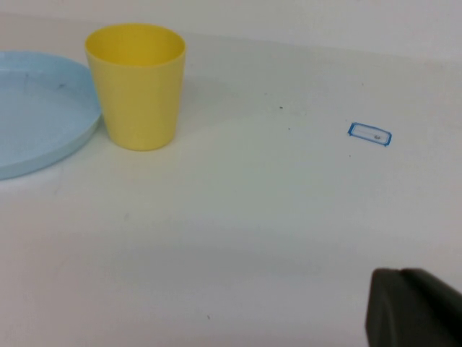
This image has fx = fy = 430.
> If the photo were rotated 180 degrees, which side would the cup end up on, right or left?
right
> After a vertical flip of this frame, where would the cup appear: right or left?
left
